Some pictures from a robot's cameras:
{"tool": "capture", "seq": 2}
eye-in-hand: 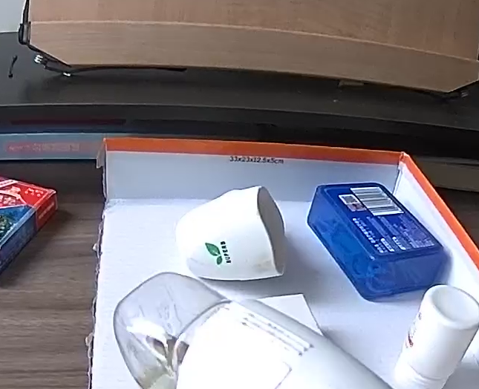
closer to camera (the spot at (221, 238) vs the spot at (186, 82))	spot at (221, 238)
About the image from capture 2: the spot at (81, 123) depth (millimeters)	422
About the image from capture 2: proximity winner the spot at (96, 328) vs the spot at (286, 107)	spot at (96, 328)
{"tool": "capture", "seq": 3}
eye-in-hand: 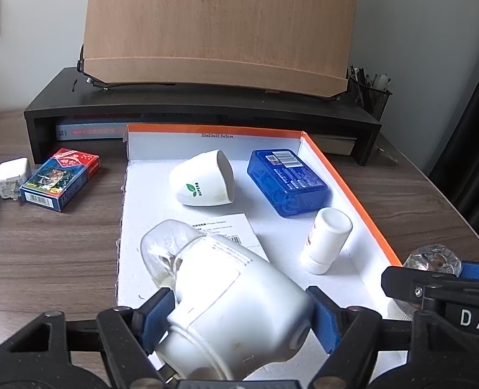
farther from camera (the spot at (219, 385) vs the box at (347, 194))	box at (347, 194)
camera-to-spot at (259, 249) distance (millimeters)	253
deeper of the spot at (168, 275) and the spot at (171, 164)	spot at (171, 164)
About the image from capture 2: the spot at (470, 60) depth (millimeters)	457
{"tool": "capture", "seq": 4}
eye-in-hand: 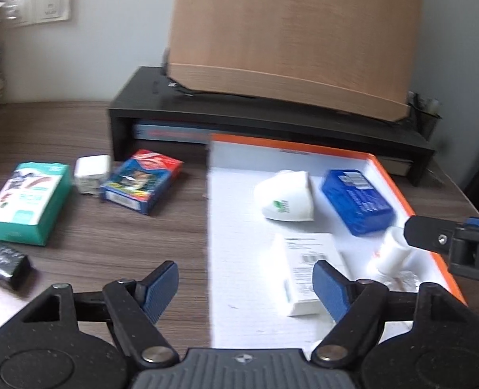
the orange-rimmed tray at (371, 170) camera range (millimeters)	387
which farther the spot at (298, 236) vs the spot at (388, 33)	spot at (388, 33)
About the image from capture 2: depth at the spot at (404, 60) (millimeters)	450
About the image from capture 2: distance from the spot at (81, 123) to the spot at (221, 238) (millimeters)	178
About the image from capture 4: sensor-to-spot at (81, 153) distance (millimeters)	374
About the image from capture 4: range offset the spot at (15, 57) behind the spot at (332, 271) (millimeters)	306
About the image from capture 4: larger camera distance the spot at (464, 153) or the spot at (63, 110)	spot at (464, 153)
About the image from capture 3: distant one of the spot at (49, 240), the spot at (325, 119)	spot at (325, 119)
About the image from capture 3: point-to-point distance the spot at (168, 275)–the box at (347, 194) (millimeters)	230
